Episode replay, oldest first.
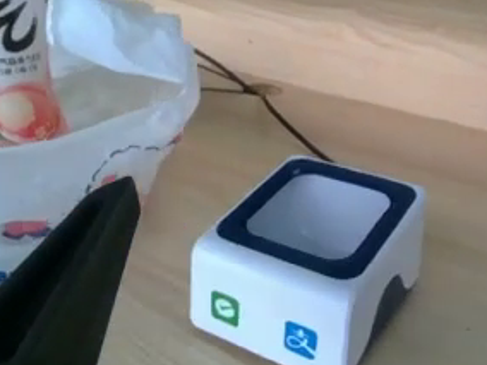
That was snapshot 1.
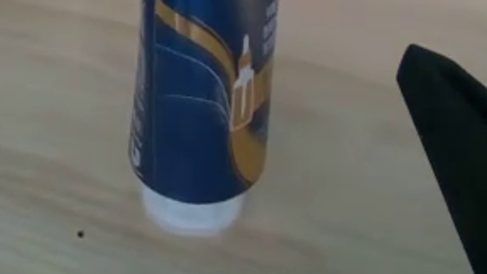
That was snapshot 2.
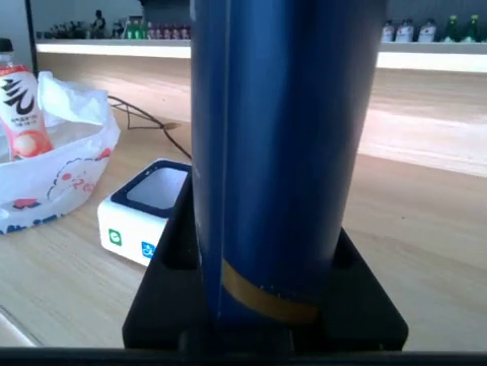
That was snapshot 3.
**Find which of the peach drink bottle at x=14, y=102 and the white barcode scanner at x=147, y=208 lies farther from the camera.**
peach drink bottle

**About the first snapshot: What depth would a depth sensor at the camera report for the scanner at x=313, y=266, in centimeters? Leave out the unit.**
27.0

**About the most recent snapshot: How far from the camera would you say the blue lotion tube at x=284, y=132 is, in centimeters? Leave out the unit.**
5.0

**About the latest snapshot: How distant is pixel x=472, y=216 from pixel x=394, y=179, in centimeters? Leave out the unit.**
10.6

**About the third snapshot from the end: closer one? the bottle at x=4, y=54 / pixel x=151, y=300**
pixel x=151, y=300

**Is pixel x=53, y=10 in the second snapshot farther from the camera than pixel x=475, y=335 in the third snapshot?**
yes

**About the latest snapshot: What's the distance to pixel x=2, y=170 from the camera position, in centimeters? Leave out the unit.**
36.5

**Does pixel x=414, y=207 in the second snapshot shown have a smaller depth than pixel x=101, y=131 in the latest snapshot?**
yes

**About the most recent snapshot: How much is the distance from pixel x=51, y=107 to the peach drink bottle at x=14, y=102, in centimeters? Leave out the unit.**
5.9

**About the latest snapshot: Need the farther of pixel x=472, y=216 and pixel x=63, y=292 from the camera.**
pixel x=472, y=216

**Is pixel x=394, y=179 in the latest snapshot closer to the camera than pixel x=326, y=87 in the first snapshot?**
yes

